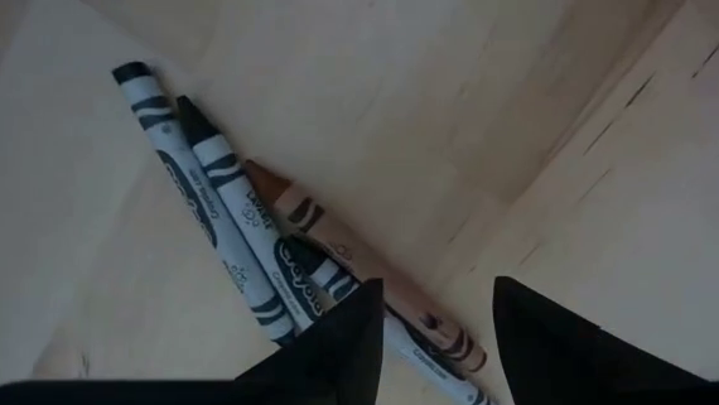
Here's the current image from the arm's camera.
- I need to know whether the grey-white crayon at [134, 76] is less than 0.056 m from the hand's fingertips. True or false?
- false
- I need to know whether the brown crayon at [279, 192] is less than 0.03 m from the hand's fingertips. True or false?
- false
